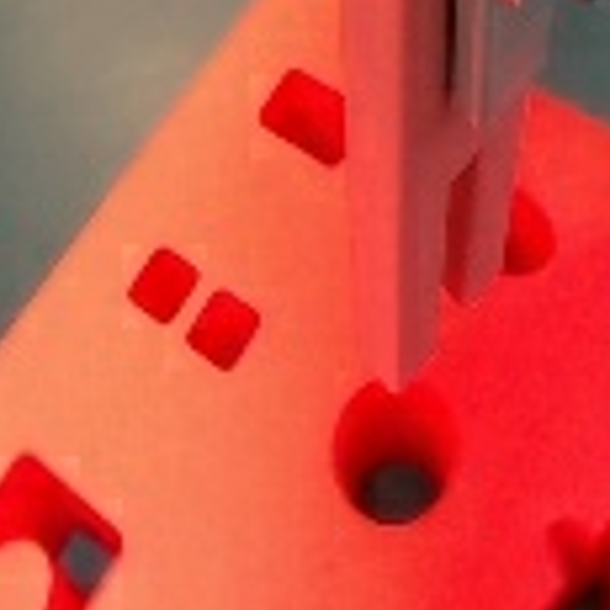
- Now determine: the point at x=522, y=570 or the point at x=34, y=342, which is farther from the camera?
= point at x=34, y=342
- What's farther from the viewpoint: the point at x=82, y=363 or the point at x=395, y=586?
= point at x=82, y=363
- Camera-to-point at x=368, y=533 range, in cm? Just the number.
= 23.7
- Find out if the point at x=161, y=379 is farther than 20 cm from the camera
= yes
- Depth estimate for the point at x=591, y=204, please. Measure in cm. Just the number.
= 27.1
